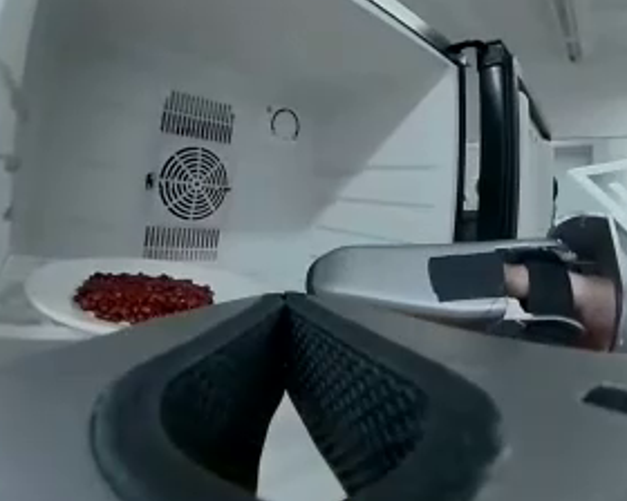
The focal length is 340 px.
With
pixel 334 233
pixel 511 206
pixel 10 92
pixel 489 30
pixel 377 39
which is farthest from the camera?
pixel 489 30

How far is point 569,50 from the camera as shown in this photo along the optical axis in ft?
11.693

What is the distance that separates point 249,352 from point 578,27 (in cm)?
513.6

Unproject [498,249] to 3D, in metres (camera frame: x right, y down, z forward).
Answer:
(0.072, 0.003, 0.130)

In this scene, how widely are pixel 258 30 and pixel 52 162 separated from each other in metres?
0.225

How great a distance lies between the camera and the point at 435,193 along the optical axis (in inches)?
13.26

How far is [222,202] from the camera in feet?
1.242

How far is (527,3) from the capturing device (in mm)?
2774

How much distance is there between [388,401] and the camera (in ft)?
0.260

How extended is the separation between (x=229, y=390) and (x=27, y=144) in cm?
28.6

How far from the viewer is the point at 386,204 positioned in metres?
0.378

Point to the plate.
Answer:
(52,291)

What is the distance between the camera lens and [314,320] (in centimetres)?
10.0

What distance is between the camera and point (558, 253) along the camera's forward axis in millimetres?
127

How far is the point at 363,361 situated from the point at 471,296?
61 mm

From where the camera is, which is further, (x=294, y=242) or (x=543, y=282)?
(x=294, y=242)

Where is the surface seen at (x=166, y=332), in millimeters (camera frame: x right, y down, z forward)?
(-38, 24, 89)

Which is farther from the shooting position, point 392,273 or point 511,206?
point 511,206
